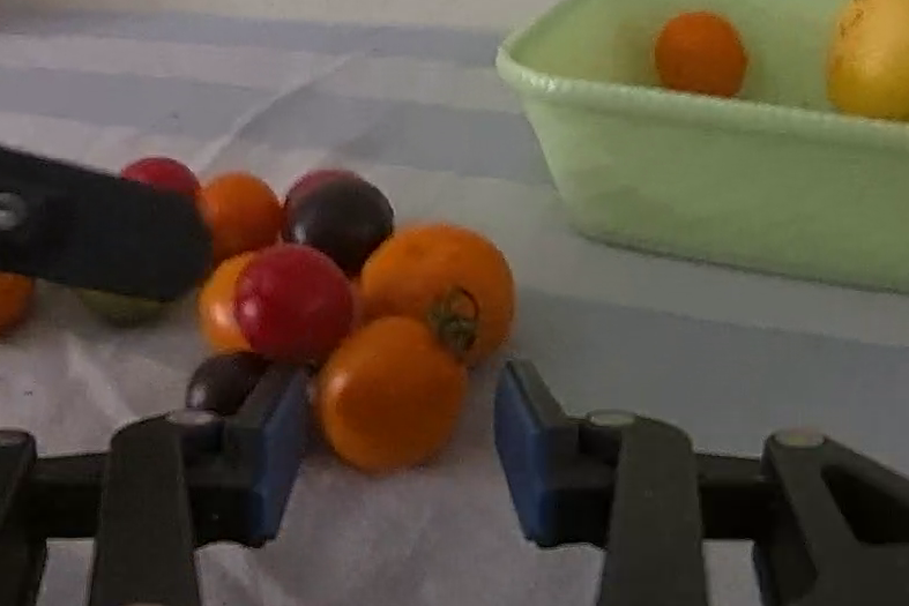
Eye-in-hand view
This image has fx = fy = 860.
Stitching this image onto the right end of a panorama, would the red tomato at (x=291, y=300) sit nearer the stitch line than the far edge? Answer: Yes.
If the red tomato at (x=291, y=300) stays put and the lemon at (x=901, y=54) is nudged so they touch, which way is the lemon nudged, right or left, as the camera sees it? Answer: Left.
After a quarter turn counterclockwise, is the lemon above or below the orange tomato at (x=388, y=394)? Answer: Above.
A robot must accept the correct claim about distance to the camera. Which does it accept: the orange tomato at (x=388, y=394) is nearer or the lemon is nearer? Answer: The orange tomato is nearer.
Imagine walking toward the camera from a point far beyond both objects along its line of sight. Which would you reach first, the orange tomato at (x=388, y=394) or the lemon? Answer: The lemon.
